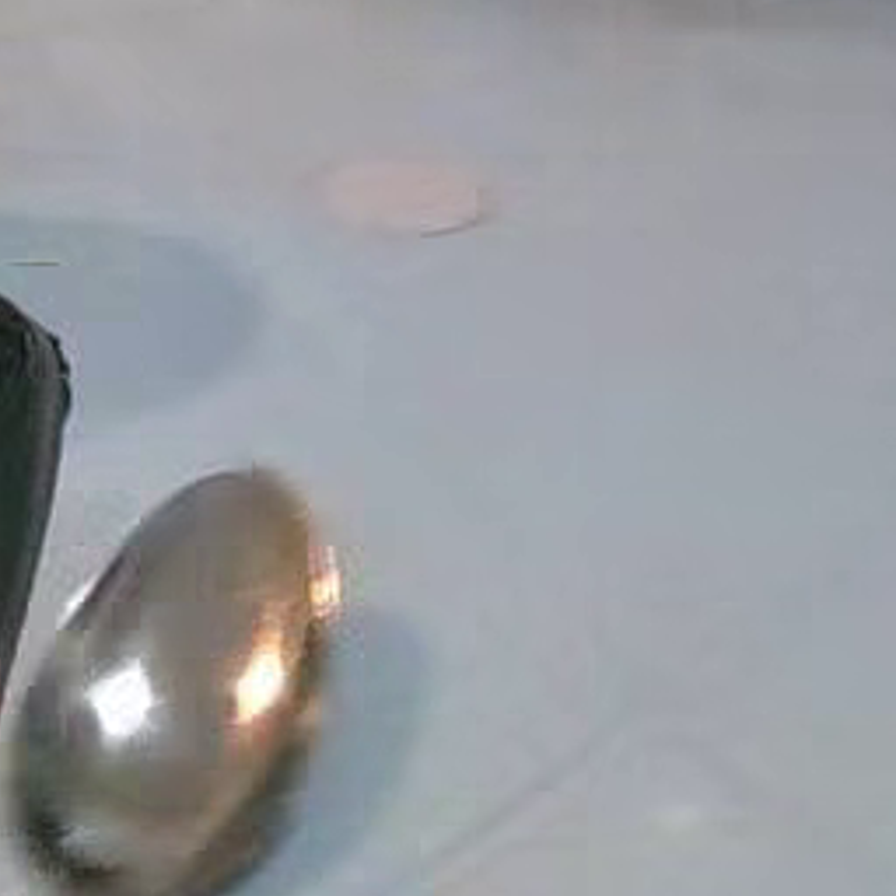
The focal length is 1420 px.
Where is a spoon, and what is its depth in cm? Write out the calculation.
Location: (166, 733)
Endpoints: (15, 783), (276, 831)
Size in the image = √((276 − 15)² + (831 − 783)²) = 265 px
Physical size ≈ 3.3 cm
Depth = focal length × physical size / size in the image = 1420 × 3.3 / 265 = 17.7 cm
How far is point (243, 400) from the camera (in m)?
0.273
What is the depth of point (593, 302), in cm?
32.0
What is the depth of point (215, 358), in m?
0.286
